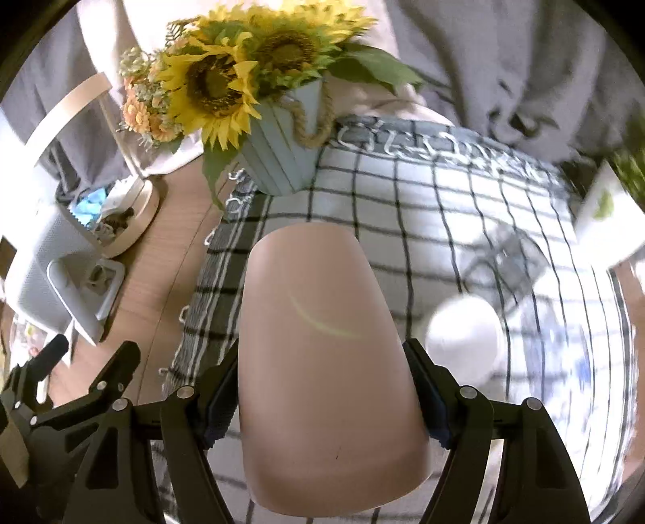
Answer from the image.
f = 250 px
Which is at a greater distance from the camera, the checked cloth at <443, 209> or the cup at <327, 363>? checked cloth
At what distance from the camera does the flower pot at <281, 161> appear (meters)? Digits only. 0.273
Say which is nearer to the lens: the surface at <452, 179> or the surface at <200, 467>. surface at <200, 467>
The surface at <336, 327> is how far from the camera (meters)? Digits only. 0.080
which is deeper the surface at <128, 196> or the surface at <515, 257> surface at <128, 196>
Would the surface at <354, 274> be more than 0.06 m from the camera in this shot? yep
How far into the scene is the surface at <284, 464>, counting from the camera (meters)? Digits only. 0.059
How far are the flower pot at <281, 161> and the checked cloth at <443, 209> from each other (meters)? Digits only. 0.216
